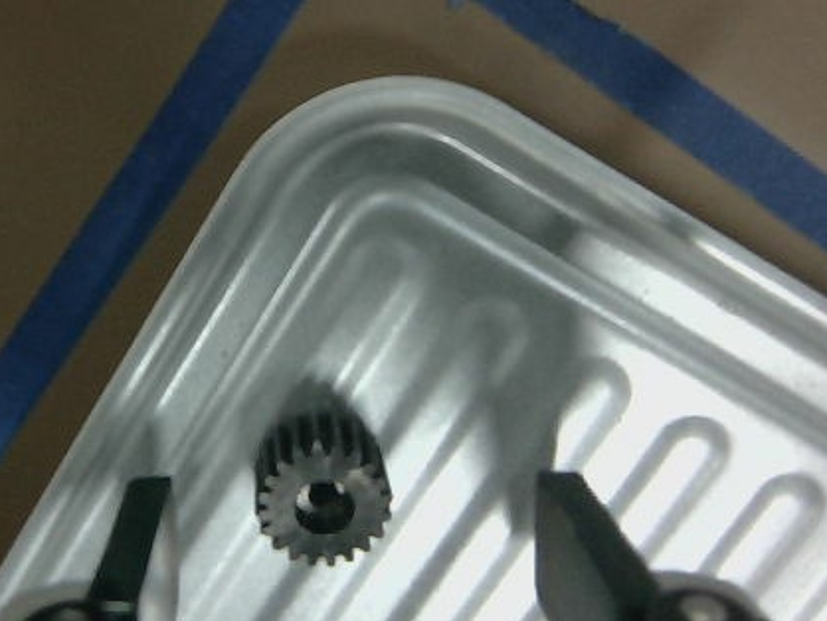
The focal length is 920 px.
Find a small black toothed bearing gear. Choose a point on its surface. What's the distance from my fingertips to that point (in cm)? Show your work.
Where the fingertips would meet: pixel (352, 521), depth ≈ 16.0 cm
Small black toothed bearing gear: pixel (323, 491), depth ≈ 14.6 cm
Forward = object depth - fingertip depth = 14.6 - 16.0 = -1.4 cm
Right of the fingertips ≈ -0.6 cm
Down from the fingertips ≈ -1.0 cm
Total distance = √(forward² + right² + down²) = √((-1.4)² + (-0.6)² + (-1.0)²) = 1.8 cm
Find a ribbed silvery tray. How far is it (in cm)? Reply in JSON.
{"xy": [515, 313], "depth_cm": 15.0}
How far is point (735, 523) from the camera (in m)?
0.157
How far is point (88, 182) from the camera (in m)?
0.149
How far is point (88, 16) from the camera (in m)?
0.144
